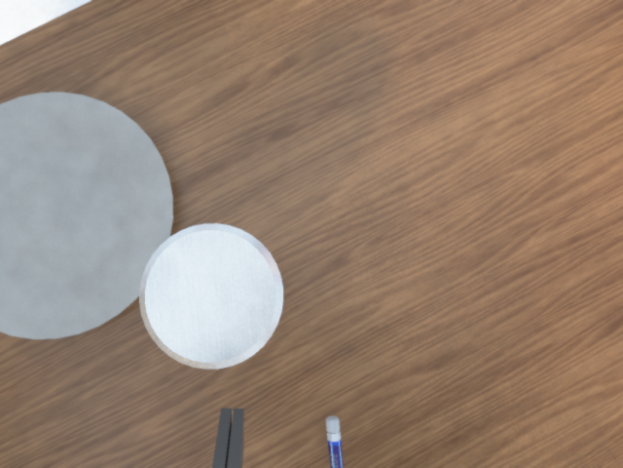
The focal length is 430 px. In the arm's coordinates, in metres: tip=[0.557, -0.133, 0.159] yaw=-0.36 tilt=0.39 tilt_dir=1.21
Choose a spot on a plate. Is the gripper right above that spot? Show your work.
Plate: pixel (47, 214)
Going straight down, the gripper lands at: (249, 348)
Error right in the image ≈ -0.156 m
Error up in the image ≈ 0.097 m
Image right, in the arm's axes = (cos(yaw), sin(yaw)) = (cos(-0.36), sin(-0.36)) = (0.936, -0.352)
Image up, in the arm's axes = (-sin(yaw), cos(yaw)) = (0.352, 0.936)
Move = error right × image right + error up × image up = -0.156 × (0.936, -0.352) + 0.097 × (0.352, 0.936) = (-0.112, 0.146) m
Target = tip + move = (0.557, -0.133) + (-0.112, 0.146) = (0.445, 0.013) m
Distance to move = √((-0.112)² + 0.146²) = 0.184 m
Lined up (within 0.02 m)? 0.184 ≥ 0.02, so no
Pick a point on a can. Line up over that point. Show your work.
Can: pixel (211, 295)
Going straight down, the gripper lands at: (249, 348)
Error right in the image ≈ -0.016 m
Error up in the image ≈ 0.042 m
Image right, in the arm's axes = (cos(yaw), sin(yaw)) = (cos(-0.36), sin(-0.36)) = (0.936, -0.352)
Image up, in the arm's axes = (-sin(yaw), cos(yaw)) = (0.352, 0.936)
Move = error right × image right + error up × image up = -0.016 × (0.936, -0.352) + 0.042 × (0.352, 0.936) = (0.000, 0.045) m
Target = tip + move = (0.557, -0.133) + (0.000, 0.045) = (0.557, -0.088) m
Distance to move = √(0.000² + 0.045²) = 0.045 m
Already lined up (within 0.02 m)? 0.045 ≥ 0.02, so no
